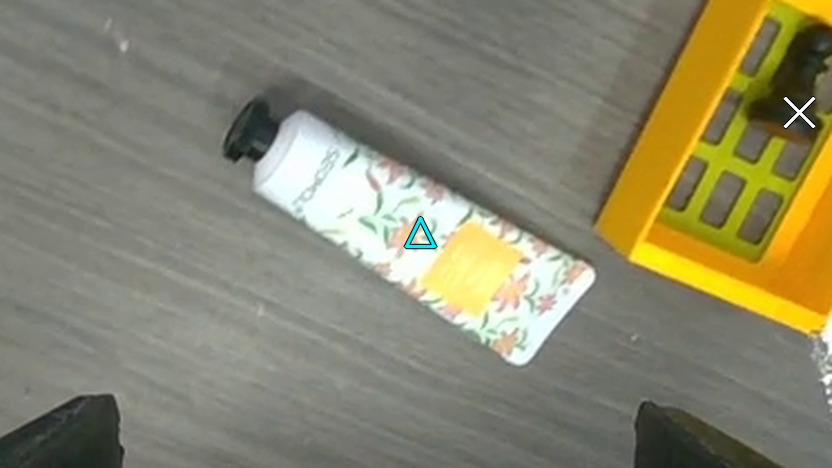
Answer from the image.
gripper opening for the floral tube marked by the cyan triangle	0.031 meters.
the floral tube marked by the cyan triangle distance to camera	0.269 meters.
